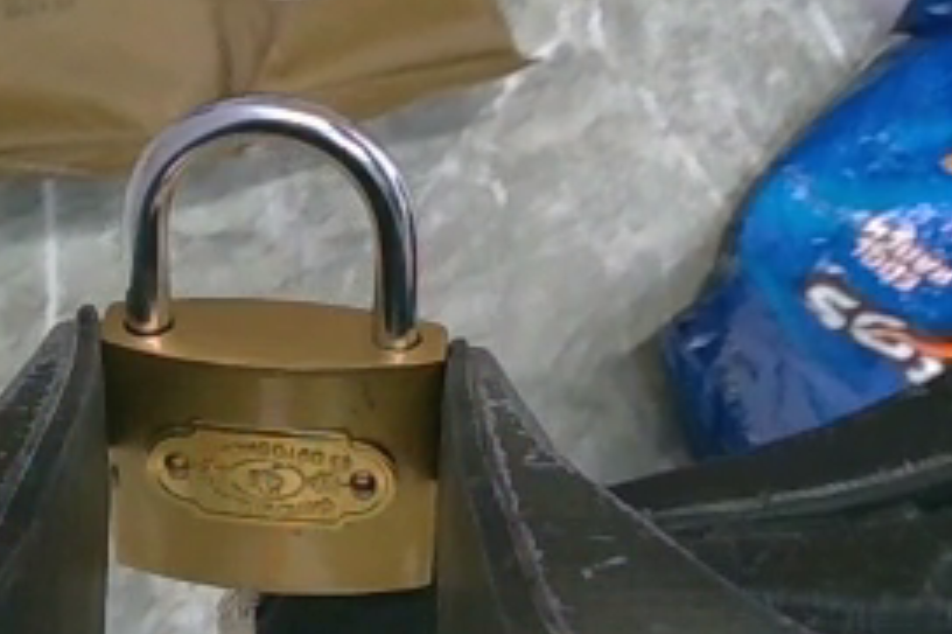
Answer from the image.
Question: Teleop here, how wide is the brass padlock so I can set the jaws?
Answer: 3.5 centimeters

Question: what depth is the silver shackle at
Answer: 13.3 centimeters

